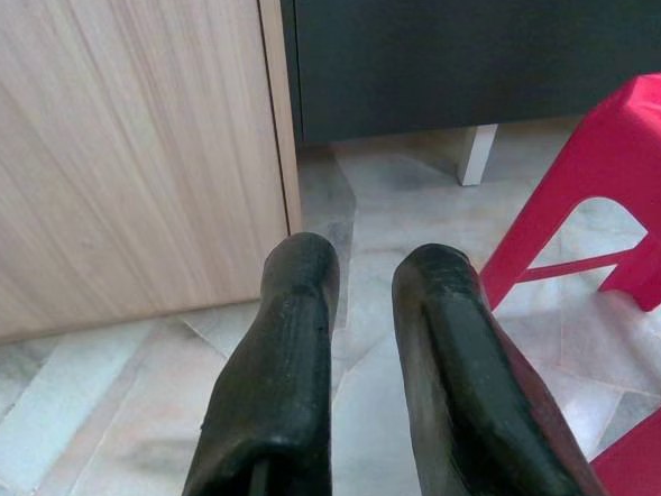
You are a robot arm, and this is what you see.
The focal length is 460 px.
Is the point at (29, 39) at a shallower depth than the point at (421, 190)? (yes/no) Yes
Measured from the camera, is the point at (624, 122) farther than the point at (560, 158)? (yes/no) No
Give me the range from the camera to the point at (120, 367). 661mm
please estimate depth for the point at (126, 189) 473mm
